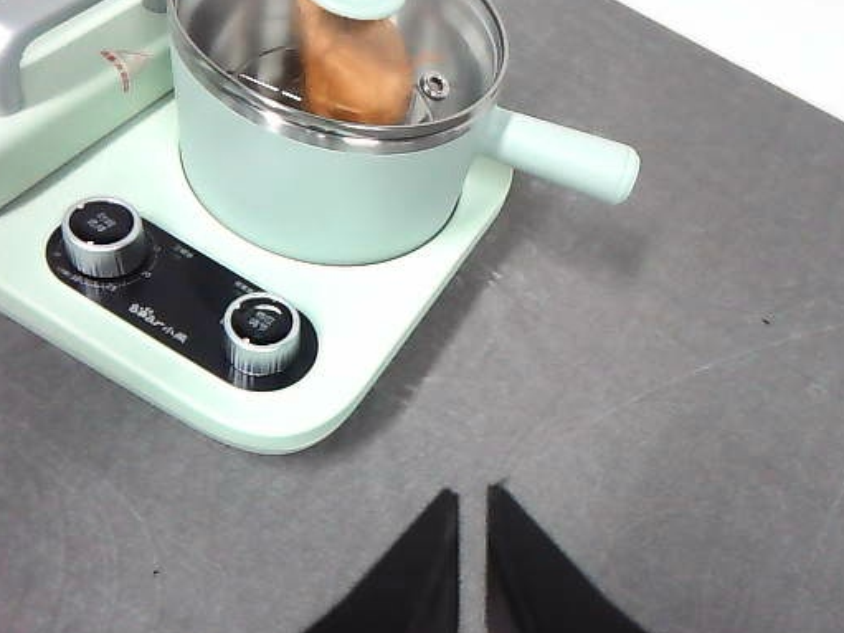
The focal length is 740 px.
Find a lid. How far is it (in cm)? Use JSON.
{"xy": [271, 35], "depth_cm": 39.3}
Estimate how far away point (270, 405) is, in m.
0.33
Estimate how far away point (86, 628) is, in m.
0.31
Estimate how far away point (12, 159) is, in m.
0.34
